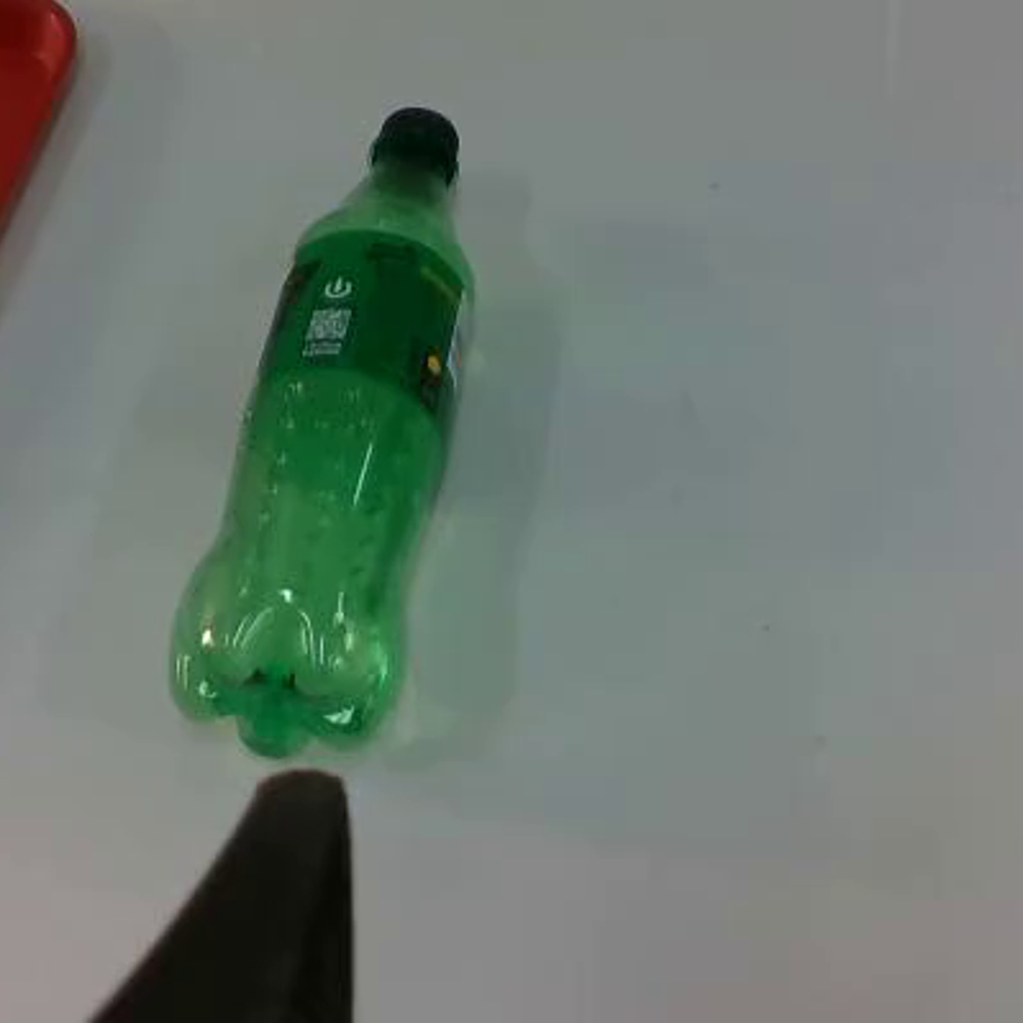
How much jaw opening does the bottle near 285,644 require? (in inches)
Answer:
2.3
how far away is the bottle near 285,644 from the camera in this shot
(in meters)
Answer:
0.409
